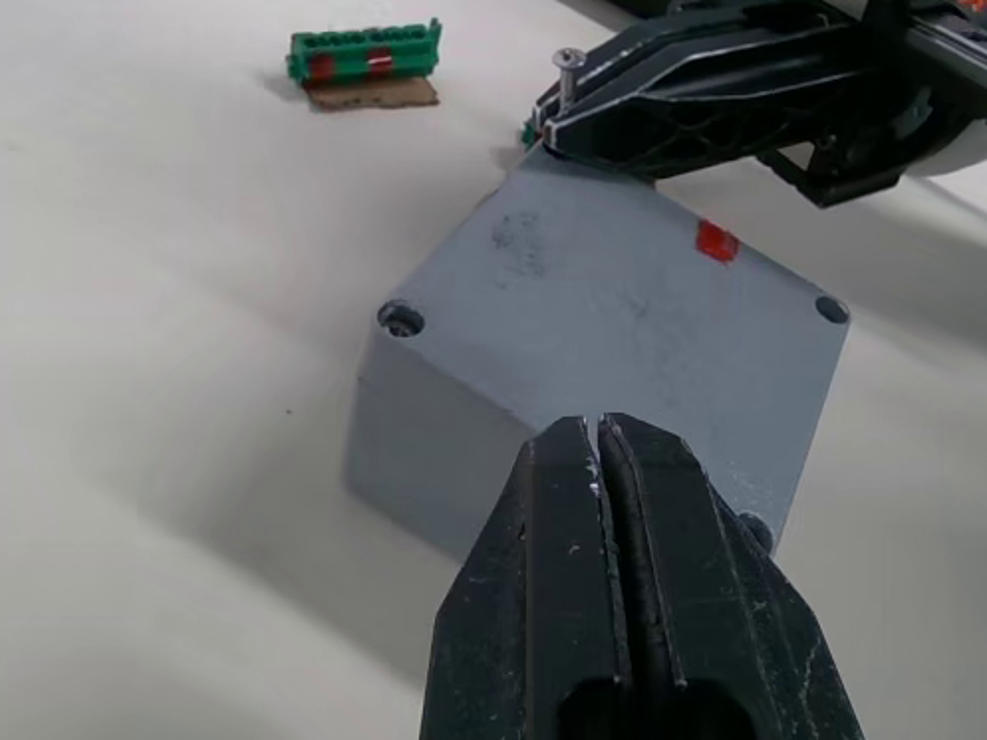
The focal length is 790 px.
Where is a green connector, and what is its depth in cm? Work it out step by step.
Pixel: (384, 52)
Edges: (286, 63), (438, 46)
Size in the image = √((438 - 286)² + (63 - 46)²) = 153 px
True size ≈ 4.8 cm
Distance from the camera = focal length × true size / size in the image = 790 × 4.8 / 153 = 24.8 cm
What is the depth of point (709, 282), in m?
0.15
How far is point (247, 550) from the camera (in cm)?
16.2
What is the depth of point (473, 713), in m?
0.06
